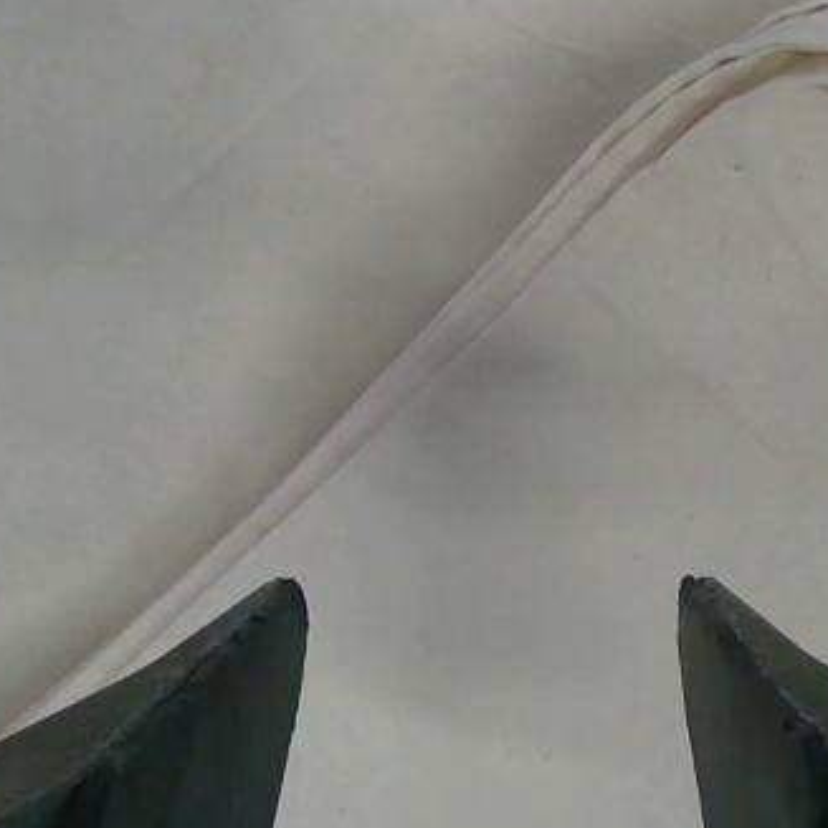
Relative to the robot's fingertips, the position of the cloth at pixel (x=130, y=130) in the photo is higher.
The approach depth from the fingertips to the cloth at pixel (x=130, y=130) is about 0.11 m.
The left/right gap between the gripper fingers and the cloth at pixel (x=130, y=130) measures 0.08 m left.
